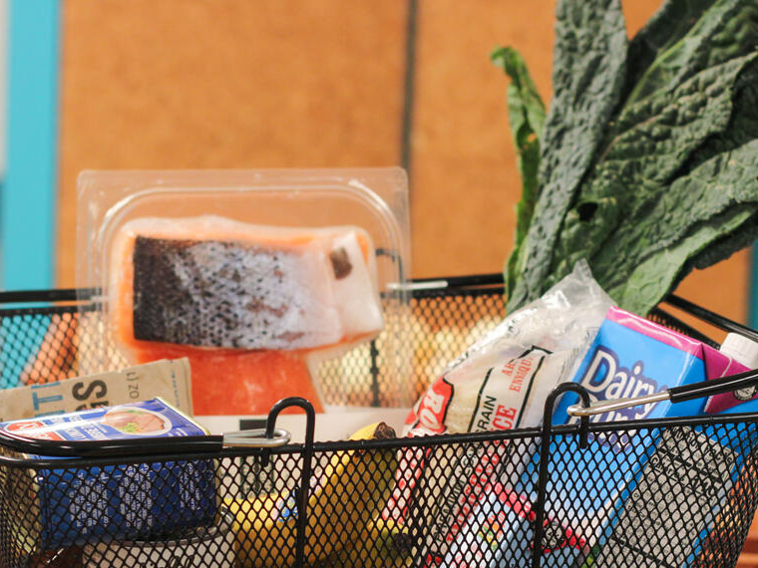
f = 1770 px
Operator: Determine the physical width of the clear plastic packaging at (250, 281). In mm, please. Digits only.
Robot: 201
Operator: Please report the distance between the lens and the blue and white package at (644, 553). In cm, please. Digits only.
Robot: 88.4
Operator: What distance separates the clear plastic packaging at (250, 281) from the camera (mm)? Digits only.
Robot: 1047
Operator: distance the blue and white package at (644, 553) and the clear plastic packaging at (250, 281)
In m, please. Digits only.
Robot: 0.303
